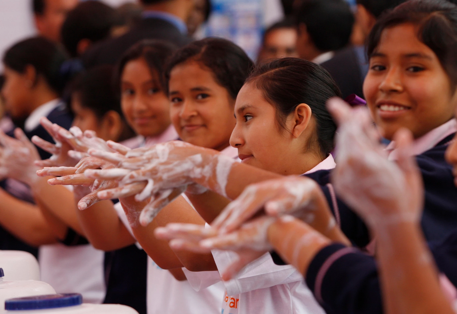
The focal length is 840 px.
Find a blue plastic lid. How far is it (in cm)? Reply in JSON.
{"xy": [43, 301], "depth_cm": 161.2}
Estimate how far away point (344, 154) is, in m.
1.356
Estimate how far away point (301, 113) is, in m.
1.959
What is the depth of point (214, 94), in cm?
236.7
